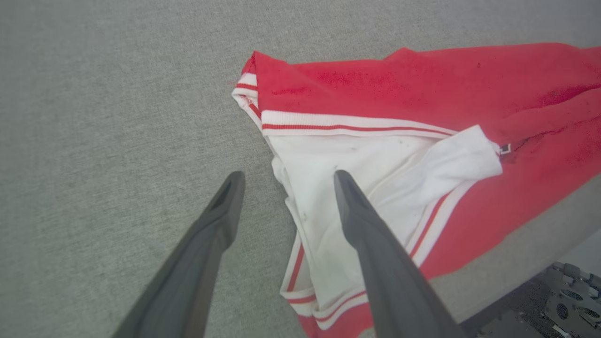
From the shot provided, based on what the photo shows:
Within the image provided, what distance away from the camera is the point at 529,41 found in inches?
9.30

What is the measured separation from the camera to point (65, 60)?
16.5 cm

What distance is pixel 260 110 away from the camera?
0.516ft

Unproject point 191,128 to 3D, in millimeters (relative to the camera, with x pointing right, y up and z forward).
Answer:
(-76, 23, 158)

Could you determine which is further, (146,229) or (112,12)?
(112,12)

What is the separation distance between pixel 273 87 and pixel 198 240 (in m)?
0.118

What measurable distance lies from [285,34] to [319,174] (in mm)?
129

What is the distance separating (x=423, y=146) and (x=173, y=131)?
0.174 metres

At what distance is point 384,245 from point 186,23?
22.0cm

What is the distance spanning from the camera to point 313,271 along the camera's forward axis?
0.136 meters

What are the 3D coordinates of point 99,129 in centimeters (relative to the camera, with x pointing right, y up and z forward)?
(-13.7, 2.2, 15.0)

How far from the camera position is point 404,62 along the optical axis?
19.0 centimetres

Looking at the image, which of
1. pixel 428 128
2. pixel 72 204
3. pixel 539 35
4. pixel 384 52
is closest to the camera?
pixel 72 204

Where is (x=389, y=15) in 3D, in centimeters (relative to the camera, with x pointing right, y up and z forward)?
(8.5, 14.1, 21.7)

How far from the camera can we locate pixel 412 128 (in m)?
0.168

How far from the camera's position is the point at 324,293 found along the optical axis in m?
0.133

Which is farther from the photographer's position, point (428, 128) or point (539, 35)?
point (539, 35)

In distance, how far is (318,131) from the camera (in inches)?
6.17

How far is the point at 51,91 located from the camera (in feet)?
0.511

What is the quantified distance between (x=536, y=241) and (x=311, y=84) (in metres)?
0.224

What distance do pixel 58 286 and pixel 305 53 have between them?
227mm

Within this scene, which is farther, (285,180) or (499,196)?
(499,196)

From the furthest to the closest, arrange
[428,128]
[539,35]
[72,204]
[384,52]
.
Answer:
[539,35], [384,52], [428,128], [72,204]
